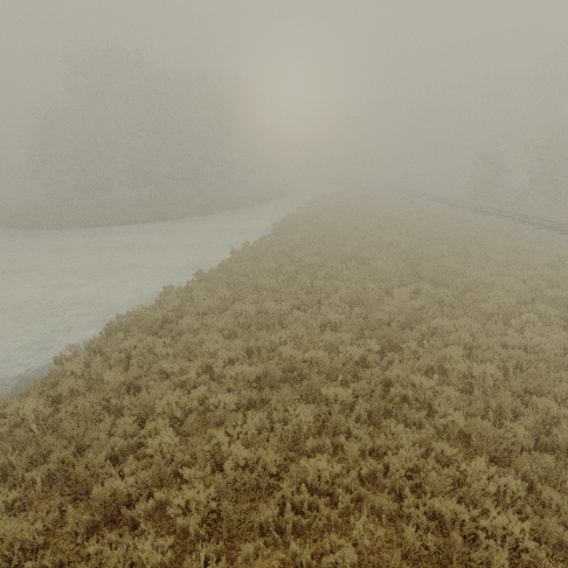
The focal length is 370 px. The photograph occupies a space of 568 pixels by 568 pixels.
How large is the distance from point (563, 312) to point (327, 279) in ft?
27.2

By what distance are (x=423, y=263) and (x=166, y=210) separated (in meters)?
26.1

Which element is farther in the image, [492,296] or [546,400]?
[492,296]

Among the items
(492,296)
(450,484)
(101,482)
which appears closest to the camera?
(450,484)

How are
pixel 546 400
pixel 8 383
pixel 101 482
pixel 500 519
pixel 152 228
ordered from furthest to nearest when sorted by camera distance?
pixel 152 228
pixel 8 383
pixel 546 400
pixel 101 482
pixel 500 519

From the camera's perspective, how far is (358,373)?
8.31m

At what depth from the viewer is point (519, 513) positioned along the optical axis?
5.44m

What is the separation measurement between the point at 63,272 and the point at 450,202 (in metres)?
31.1

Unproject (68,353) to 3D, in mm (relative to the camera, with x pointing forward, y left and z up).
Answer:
(10923, 6066, -1954)

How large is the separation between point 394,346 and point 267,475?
17.0 feet

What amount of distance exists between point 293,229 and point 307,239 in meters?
4.15

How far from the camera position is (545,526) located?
4.93 metres

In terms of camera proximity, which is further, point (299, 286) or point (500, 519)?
point (299, 286)

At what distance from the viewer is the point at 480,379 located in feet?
26.6

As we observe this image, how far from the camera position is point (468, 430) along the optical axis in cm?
667

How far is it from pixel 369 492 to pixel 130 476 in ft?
12.6

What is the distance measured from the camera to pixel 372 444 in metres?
6.44

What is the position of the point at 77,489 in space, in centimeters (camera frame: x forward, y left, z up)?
(593, 314, -313)

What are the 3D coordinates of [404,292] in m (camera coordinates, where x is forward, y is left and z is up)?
(12.99, -4.29, -0.30)

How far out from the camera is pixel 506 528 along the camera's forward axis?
4975 millimetres

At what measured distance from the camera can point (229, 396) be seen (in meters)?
7.58

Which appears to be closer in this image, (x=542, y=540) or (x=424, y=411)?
(x=542, y=540)
